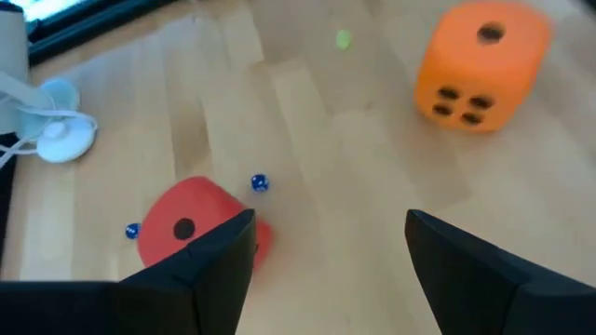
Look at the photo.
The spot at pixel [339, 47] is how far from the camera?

0.379 metres.

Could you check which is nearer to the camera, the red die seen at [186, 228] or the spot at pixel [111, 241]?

The red die seen at [186, 228].

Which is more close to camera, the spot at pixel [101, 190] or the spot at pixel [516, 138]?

The spot at pixel [516, 138].

